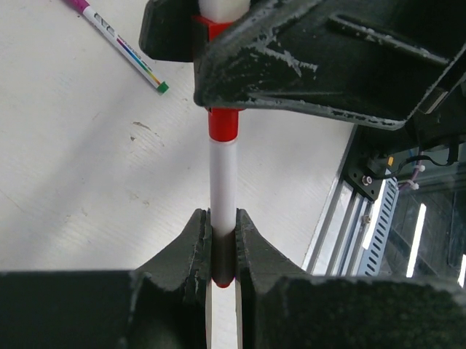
- the surface at <190, 299> to the table @ <24, 161> dist: 23.6cm
- camera-to-surface at <370, 16> distance: 7.9cm
- 3D distance between the surface at <336, 64> and the thin white pen @ <223, 175>: 4.4cm
- depth at the thin white pen @ <223, 175>: 9.8cm
- the surface at <410, 15> distance from lens: 8.3cm
- the surface at <336, 64> depth estimate: 8.2cm
- nearer of the surface at <464, 41> and the table @ <24, 161>: The surface at <464, 41>
